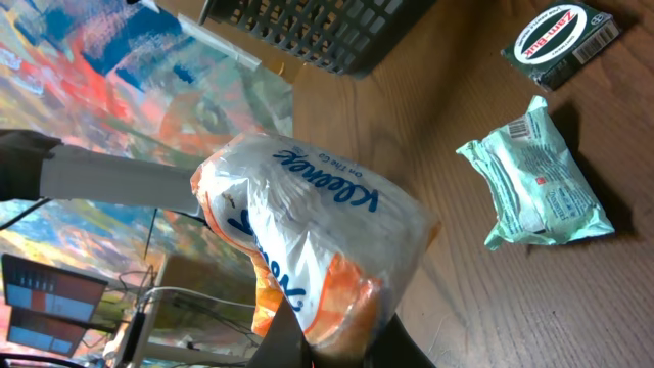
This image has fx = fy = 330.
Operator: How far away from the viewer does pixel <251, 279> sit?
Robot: 181.6 centimeters
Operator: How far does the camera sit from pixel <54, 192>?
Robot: 39.2 centimeters
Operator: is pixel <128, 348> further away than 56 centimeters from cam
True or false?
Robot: true
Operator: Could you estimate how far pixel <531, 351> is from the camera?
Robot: 22.7 centimeters
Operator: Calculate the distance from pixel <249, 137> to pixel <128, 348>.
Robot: 145.7 centimeters
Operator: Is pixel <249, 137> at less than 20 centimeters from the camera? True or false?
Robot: true
